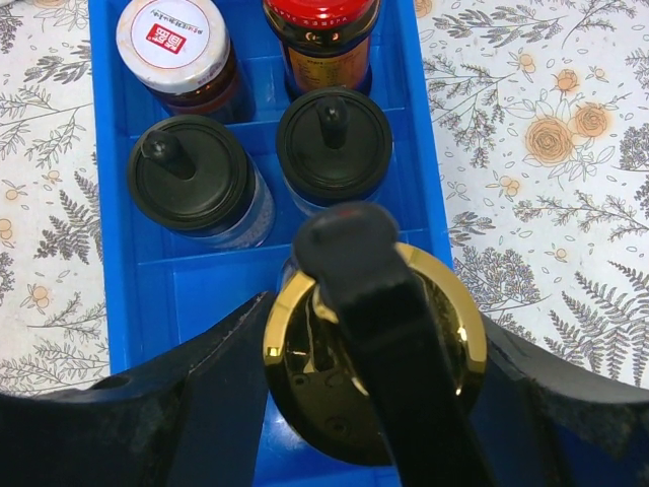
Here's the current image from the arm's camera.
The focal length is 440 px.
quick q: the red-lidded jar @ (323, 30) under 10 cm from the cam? No.
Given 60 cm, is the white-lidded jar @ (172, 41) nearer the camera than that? Yes.
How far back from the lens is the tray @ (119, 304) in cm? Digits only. 25.2
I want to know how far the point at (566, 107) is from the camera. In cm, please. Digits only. 34.7
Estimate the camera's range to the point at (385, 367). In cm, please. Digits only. 9.0
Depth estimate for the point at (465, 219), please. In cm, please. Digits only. 33.8
